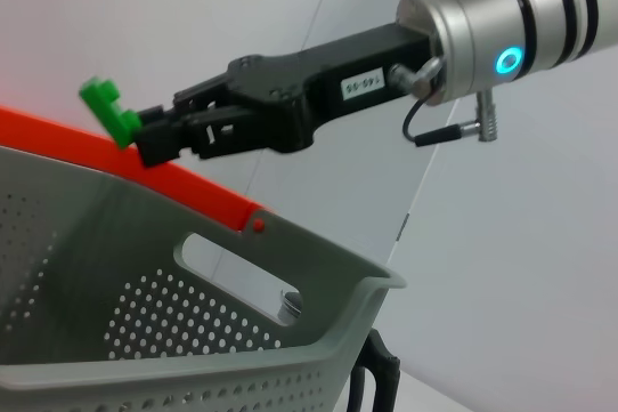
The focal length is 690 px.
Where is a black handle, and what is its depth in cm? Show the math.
Position in the image: (375, 357)
Endpoints: (349, 394), (395, 403)
Apparent size = √((395 − 349)² + (403 − 394)²) = 47 px
Physical size ≈ 3.9 cm
Depth = focal length × physical size ÷ apparent size = 690 × 3.9 ÷ 47 = 57.3 cm
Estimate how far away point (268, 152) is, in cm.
67.7
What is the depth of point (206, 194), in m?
0.49
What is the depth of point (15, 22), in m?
0.43
